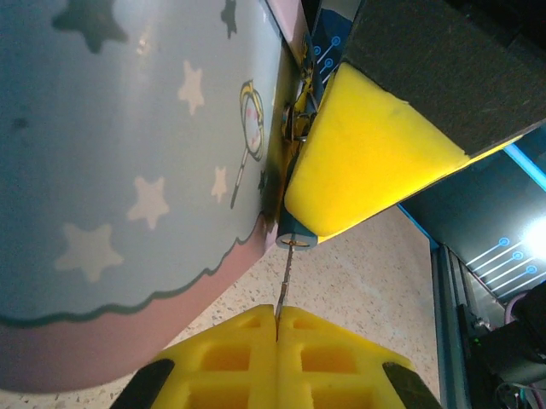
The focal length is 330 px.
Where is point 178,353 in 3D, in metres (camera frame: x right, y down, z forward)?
(-0.019, 0.030, 0.067)

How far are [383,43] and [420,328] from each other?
14.81 inches

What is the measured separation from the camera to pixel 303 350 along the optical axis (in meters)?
0.07

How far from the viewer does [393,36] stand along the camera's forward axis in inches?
2.86

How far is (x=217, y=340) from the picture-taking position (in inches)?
2.82

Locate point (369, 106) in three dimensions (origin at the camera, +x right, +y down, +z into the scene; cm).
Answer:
(2.3, -2.3, 7.8)

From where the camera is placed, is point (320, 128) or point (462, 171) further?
point (462, 171)

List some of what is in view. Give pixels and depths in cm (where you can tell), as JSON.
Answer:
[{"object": "small blue-grey plug", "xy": [296, 238], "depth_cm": 9.4}, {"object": "key", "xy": [287, 276]}]

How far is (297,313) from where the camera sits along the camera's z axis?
84mm

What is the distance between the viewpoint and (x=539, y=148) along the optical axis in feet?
1.88

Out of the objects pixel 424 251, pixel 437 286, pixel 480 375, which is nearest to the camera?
pixel 480 375

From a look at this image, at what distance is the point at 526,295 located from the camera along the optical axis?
1.248 feet

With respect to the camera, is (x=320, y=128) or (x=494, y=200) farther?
(x=494, y=200)

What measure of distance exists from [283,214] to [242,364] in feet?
0.14

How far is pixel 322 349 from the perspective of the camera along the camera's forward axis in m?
0.07

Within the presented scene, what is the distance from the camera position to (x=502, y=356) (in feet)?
1.24

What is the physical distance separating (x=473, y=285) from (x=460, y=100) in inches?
26.82

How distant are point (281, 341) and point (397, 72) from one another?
0.07m
